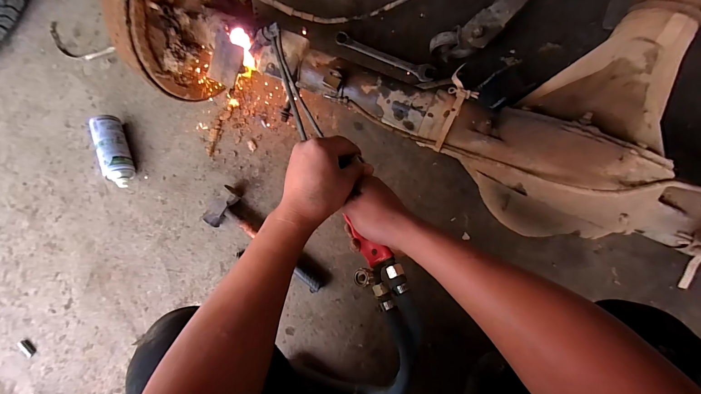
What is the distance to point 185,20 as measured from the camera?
55.0cm

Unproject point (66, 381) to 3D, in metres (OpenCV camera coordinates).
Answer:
(-0.689, 0.448, 0.734)

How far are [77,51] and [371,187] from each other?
978 millimetres

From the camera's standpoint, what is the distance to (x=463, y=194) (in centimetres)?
65.0

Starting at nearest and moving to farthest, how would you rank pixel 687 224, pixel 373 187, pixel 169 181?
pixel 373 187 → pixel 687 224 → pixel 169 181

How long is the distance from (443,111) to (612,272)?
0.47 m

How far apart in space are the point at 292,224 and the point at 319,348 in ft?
1.49

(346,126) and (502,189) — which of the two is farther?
(346,126)

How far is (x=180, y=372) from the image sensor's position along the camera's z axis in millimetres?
257

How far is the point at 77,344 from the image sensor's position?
741mm

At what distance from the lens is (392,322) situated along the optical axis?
1.183ft

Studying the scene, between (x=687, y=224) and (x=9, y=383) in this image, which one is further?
(x=9, y=383)

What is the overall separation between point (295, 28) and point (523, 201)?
65.8cm

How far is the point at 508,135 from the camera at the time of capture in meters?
0.43

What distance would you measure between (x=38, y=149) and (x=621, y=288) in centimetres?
141.8

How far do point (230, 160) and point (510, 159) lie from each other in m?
0.61

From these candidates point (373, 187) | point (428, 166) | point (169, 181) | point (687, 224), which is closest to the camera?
point (373, 187)

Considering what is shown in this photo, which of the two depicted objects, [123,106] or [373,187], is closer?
[373,187]

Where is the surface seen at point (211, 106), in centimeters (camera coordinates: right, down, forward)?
(-34.9, -22.6, 75.8)

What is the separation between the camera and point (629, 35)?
0.42 meters

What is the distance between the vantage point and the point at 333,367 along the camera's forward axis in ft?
2.16

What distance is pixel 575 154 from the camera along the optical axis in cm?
36.8

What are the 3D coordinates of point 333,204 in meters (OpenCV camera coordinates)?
(-0.020, 0.009, 0.349)
